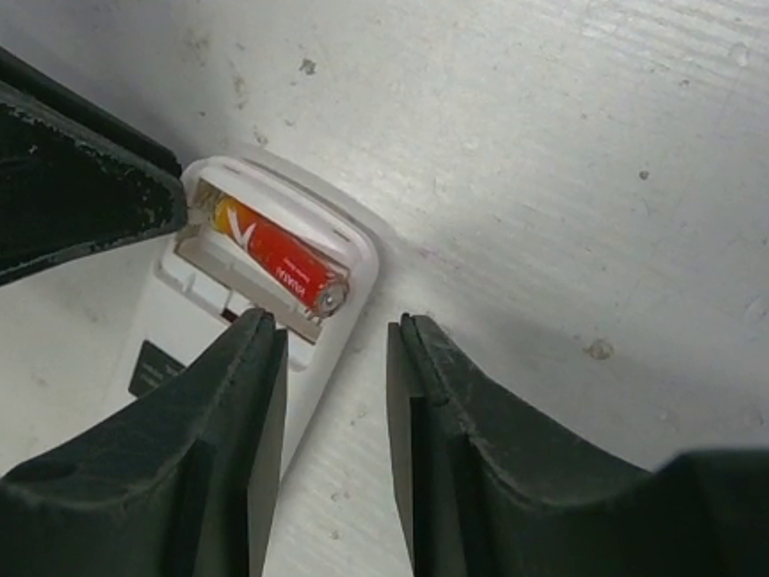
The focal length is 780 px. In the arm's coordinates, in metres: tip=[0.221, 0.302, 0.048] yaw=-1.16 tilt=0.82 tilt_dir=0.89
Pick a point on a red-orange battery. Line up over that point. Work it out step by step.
Red-orange battery: pixel (285, 257)
Where the gripper would land: (413, 281)
Error right in the picture ≈ -0.025 m
Error up in the picture ≈ 0.006 m
Picture right, in the arm's axes = (cos(yaw), sin(yaw)) = (cos(-1.16), sin(-1.16)) = (0.399, -0.917)
Picture up, in the arm's axes = (-sin(yaw), cos(yaw)) = (0.917, 0.399)
Move = error right × picture right + error up × picture up = -0.025 × (0.399, -0.917) + 0.006 × (0.917, 0.399) = (-0.004, 0.025) m
Target = tip + move = (0.221, 0.302) + (-0.004, 0.025) = (0.217, 0.327) m
Distance to move = √((-0.004)² + 0.025²) = 0.025 m
Lined up before the move (within 0.02 m)? 0.025 ≥ 0.02, so no
